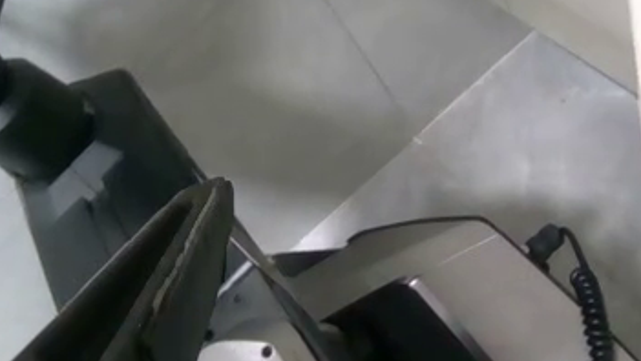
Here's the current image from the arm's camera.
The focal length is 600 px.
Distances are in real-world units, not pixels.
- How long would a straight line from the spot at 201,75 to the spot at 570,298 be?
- Roughly 48.8 centimeters.
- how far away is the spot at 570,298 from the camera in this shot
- Roughly 52.2 centimeters.
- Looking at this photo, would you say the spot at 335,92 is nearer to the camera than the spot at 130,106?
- No.
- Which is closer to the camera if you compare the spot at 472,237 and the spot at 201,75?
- The spot at 472,237.
